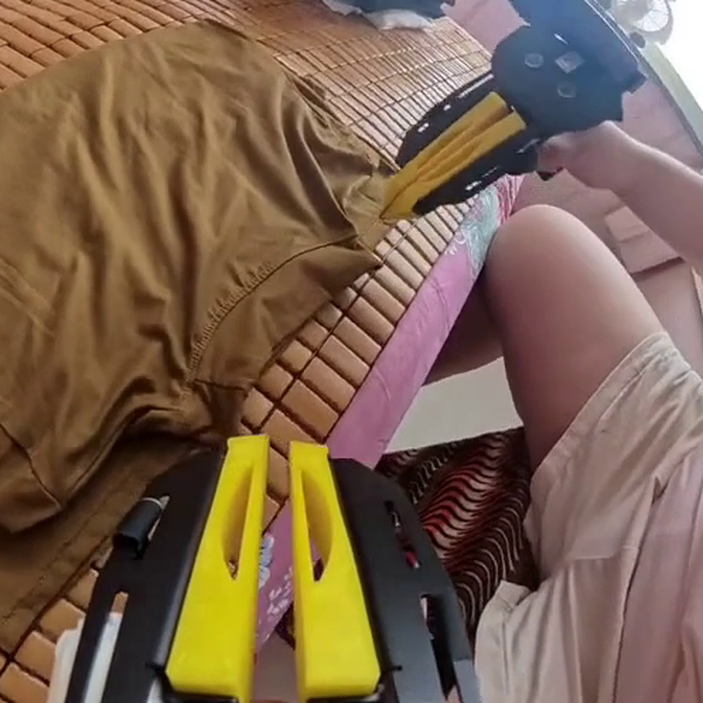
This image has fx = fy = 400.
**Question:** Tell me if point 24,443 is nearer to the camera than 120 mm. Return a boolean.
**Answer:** False

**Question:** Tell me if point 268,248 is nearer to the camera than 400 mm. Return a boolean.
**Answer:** True

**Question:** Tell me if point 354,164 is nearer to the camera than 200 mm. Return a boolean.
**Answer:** False

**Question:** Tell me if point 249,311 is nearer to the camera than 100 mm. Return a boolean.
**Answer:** False

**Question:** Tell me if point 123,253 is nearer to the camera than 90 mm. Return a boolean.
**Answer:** False

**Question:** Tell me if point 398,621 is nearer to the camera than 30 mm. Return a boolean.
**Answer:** False

